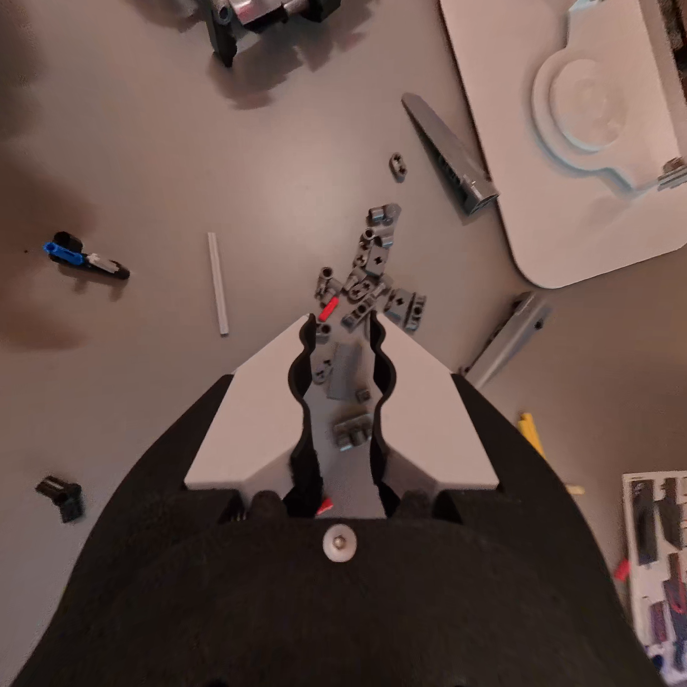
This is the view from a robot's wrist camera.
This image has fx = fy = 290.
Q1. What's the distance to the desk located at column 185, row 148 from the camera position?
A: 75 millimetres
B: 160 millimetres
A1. B

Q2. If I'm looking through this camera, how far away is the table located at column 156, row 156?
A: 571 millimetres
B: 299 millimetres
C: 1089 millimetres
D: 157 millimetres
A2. D

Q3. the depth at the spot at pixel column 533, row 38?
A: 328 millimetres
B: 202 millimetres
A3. B

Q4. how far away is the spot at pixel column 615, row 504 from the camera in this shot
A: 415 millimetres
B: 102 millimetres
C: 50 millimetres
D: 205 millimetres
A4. D

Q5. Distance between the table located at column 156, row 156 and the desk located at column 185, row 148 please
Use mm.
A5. 16 millimetres

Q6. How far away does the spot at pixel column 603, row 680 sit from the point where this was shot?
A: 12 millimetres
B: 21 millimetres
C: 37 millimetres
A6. C

